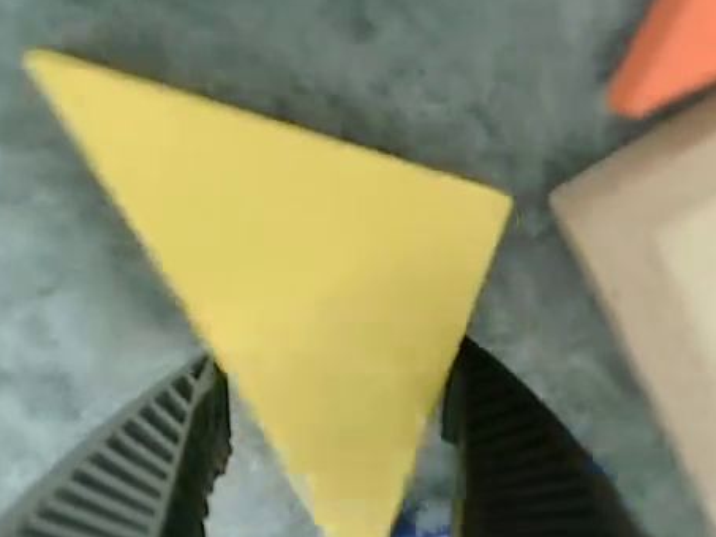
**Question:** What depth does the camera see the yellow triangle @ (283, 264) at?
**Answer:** 0.113 m

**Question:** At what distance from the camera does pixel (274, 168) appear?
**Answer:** 0.107 m

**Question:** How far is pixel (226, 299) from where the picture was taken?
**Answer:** 0.113 m

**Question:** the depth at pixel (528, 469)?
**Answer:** 0.095 m

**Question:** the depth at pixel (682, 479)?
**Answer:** 0.161 m

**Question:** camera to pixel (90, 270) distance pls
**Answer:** 0.124 m

